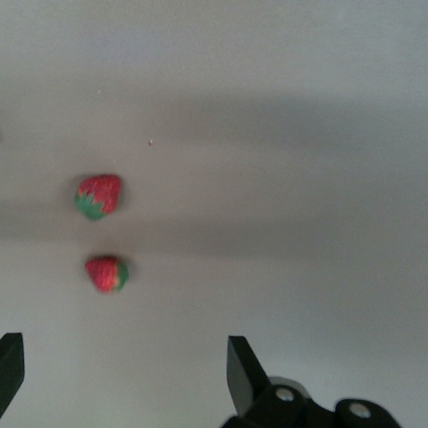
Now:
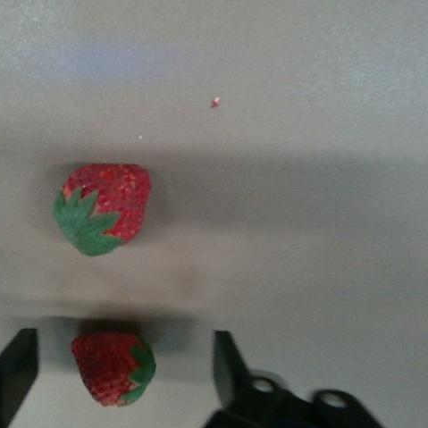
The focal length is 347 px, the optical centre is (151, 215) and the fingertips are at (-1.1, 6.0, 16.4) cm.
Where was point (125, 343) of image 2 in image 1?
[111, 263]
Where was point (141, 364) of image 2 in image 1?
[120, 272]
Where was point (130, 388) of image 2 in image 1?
[116, 285]
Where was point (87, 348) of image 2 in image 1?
[92, 266]
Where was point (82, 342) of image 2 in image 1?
[89, 263]
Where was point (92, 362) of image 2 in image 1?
[95, 273]
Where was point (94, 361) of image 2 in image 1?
[96, 271]
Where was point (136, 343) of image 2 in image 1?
[117, 263]
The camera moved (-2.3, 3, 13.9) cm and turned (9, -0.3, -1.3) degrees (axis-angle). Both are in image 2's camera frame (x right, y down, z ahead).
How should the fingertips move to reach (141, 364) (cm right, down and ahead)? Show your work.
Same point in image 1: (120, 272)
Lens distortion: small
With the camera's turn undone = (120, 272) rotated by (-9, 0.3, 1.3) degrees = (119, 329)
Parallax in y = 329 - 364 = -35 px
Pixels from centre = 329 - 215 = 114 px
Depth = (focal length * move down - pixels from centre * move ahead) / parallax = (347 * 3 - 114 * 13.9) / (-35) = (1041 - 1584.6) / (-35) = -543.6 / (-35) = 15.5 cm
Right of the camera = (x - centre x) * depth / focal length = (141 - 151) * 15.5 / 347 = -0.4 cm
Down from the camera = (y - centre y) * depth / focal length = (364 - 215) * 15.5 / 347 = 6.7 cm
From the fingertips = (right, down, depth) - fingertips = (-0.4, 6.7, 15.5) - (-1.1, 6.0, 16.4) = (0.7, 0.7, -0.9) cm
Would the fingertips close on that exact spot? yes
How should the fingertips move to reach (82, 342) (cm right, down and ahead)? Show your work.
Same point in image 1: (89, 263)
Lens distortion: small, but the shift is too small to rely on once the turn is undone
Depth ~ 15.6 cm
Right of the camera = (x - centre x) * depth / focal length = (82 - 151) * 15.6 / 347 = -3.1 cm
Down from the camera = (y - centre y) * depth / focal length = (342 - 215) * 15.6 / 347 = 5.7 cm
From the fingertips = (right, down, depth) - fingertips = (-3.1, 5.7, 15.6) - (-1.1, 6.0, 16.4) = (-2.0, -0.3, -0.8) cm
Would the fingertips close on that exact spot? maybe
